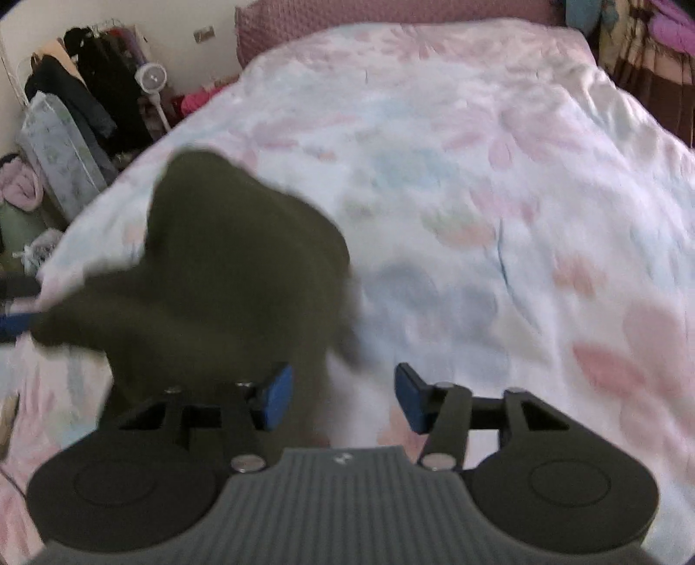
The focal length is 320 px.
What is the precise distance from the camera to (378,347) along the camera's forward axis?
1.098ft

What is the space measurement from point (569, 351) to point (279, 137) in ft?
2.441

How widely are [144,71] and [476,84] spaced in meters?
2.148

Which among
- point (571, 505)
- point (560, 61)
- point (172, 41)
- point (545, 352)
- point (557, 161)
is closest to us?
point (571, 505)

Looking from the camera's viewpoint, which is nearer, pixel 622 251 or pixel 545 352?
pixel 545 352

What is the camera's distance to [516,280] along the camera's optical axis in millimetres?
344

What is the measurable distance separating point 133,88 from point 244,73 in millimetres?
1014

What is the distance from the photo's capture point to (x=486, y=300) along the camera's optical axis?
0.337 m

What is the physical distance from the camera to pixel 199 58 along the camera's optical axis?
1837mm

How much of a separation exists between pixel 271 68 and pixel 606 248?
1.542 meters

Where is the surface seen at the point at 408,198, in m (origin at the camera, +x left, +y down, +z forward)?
(-0.098, -0.145, 0.474)

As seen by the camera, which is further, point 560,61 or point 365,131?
point 560,61

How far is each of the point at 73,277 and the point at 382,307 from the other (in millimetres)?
678

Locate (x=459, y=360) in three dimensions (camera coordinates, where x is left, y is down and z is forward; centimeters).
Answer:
(-11.3, 6.6, 30.3)

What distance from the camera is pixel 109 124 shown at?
4.828 ft

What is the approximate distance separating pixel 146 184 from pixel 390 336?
0.815 metres

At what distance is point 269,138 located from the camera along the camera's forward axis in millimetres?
742

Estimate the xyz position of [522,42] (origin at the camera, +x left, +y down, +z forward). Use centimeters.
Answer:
(-70.2, -99.1, 84.7)

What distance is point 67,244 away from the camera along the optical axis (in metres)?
0.663

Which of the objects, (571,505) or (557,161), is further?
(557,161)

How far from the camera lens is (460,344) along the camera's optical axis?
1.027 ft

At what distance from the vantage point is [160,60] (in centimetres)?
181.7

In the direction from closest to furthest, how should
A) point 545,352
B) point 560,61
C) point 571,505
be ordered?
1. point 571,505
2. point 545,352
3. point 560,61
